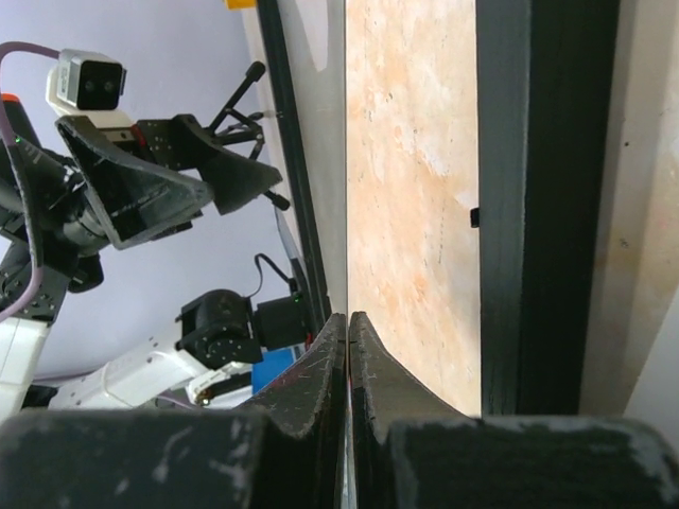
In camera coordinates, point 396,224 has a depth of 18.9 centimetres.
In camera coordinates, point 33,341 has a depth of 46.8 centimetres.
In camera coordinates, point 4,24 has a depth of 61.8 centimetres.
